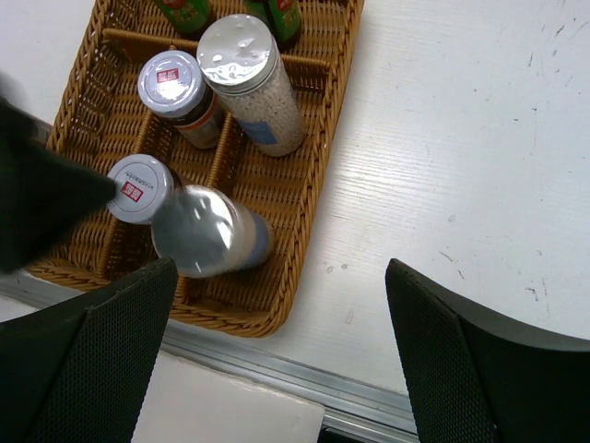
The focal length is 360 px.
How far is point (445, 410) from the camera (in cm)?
8.9
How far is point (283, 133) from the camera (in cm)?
34.4
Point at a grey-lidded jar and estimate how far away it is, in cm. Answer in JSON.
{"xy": [212, 235], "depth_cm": 23.5}
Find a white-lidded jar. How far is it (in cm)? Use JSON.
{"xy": [238, 57], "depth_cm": 25.3}
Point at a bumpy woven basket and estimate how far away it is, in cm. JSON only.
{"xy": [103, 125], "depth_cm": 42.8}
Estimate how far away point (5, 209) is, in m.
0.158
